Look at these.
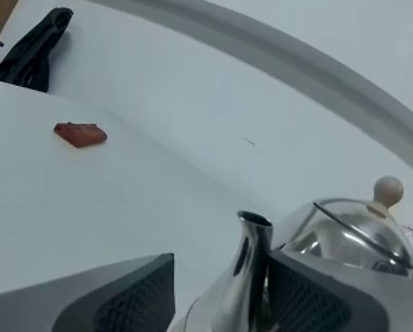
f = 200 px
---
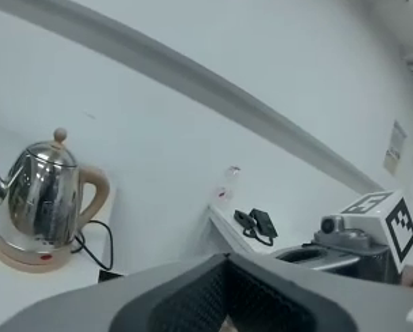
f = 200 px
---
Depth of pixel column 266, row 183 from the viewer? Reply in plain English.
Pixel column 266, row 183 is at a depth of 145.2 cm.
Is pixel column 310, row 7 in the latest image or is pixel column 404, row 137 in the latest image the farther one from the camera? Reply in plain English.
Between pixel column 310, row 7 in the latest image and pixel column 404, row 137 in the latest image, the greater distance from the camera belongs to pixel column 404, row 137 in the latest image.
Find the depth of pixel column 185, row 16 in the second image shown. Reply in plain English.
The depth at pixel column 185, row 16 in the second image shown is 96.9 cm.
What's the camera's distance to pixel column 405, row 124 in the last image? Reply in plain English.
Pixel column 405, row 124 in the last image appears at a camera distance of 176.6 cm.
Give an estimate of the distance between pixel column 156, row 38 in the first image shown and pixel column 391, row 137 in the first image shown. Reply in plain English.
The distance separating pixel column 156, row 38 in the first image shown and pixel column 391, row 137 in the first image shown is roughly 141.3 cm.
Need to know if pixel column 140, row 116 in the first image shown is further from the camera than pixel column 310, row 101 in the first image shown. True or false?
True.
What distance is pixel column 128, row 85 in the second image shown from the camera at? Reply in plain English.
In camera coordinates, pixel column 128, row 85 in the second image shown has a depth of 109.6 cm.
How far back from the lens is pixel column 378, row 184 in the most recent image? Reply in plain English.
Seen from the camera, pixel column 378, row 184 in the most recent image lies at a depth of 173.6 cm.
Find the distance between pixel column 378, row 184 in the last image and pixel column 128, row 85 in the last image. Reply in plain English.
A straight line from pixel column 378, row 184 in the last image to pixel column 128, row 85 in the last image would be 244.6 cm long.
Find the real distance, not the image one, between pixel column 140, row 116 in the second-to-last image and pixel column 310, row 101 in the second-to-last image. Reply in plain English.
Taking depth into account, pixel column 140, row 116 in the second-to-last image and pixel column 310, row 101 in the second-to-last image are 92.8 cm apart.
